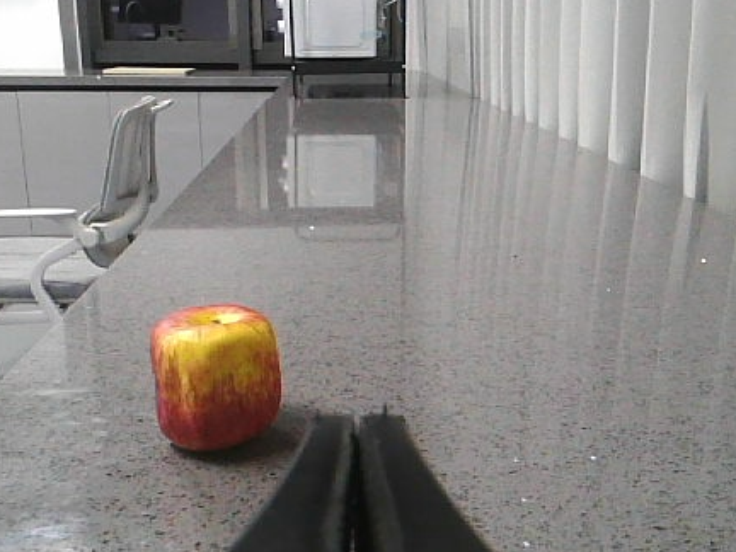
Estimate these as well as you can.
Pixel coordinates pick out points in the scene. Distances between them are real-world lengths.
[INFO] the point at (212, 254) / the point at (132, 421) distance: 379 millimeters
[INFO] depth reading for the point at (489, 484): 398 millimeters
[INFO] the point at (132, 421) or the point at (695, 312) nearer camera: the point at (132, 421)
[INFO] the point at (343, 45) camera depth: 2869 millimeters
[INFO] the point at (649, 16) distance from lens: 1246 millimeters
